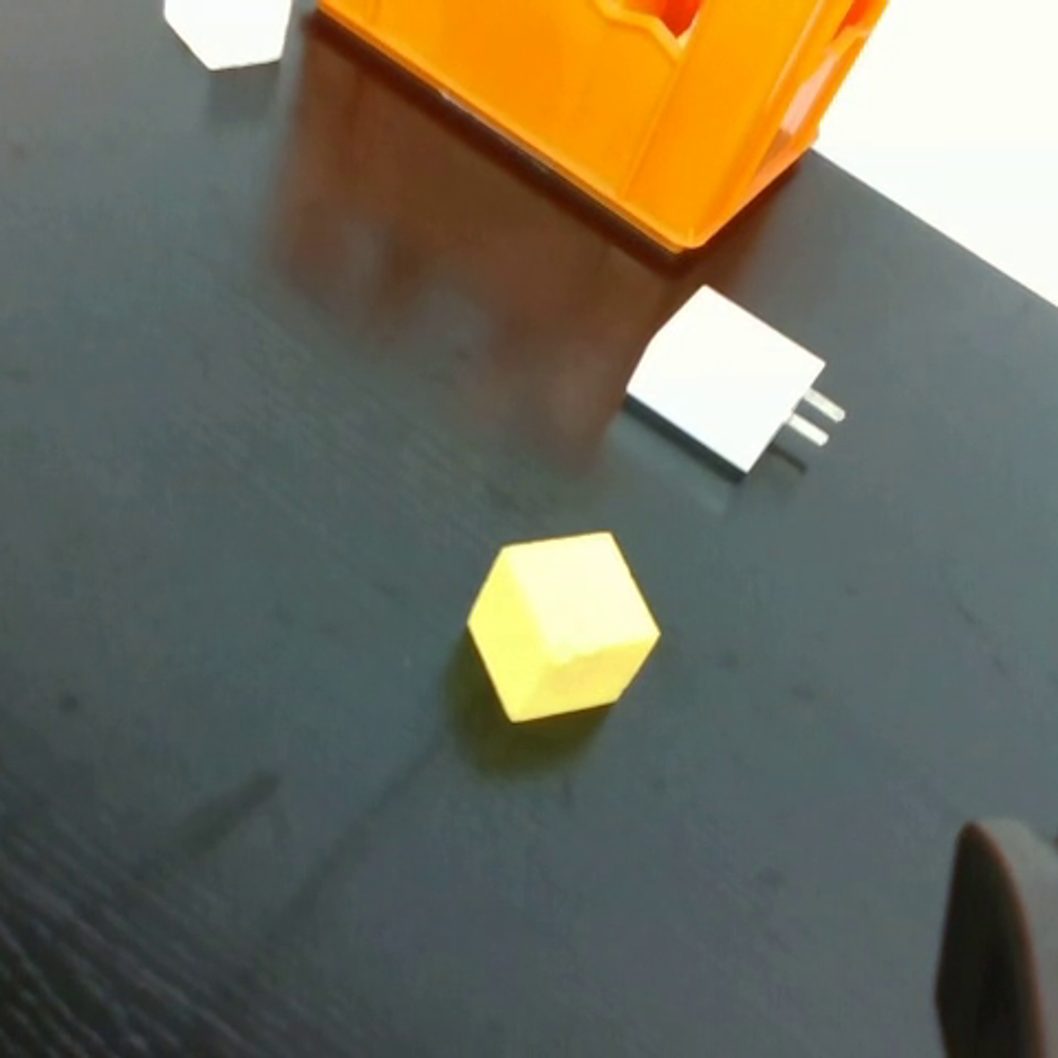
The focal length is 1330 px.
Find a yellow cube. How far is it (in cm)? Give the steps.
Location: (560, 627)
Edge pixels: (484, 657), (637, 590)
Size in the image = sqrt((637 - 484)^2 + (657 - 590)^2) = 167 px
Physical size: about 4.8 cm
Depth = focal length * physical size / size in the image = 1330 * 4.8 / 167 = 38.2 cm
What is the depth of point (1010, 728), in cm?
43.6
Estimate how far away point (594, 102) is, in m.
0.51
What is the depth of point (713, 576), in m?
0.43
